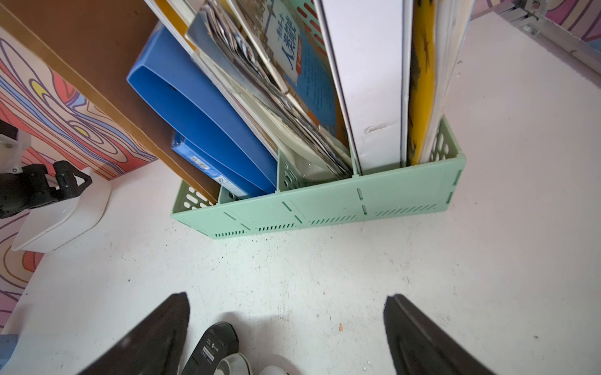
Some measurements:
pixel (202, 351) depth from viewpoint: 24.3 cm
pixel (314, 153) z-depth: 23.1 cm
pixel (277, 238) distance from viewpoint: 30.3 cm
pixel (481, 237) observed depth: 20.8 cm
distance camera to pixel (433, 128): 14.5 cm
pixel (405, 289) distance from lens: 21.4 cm
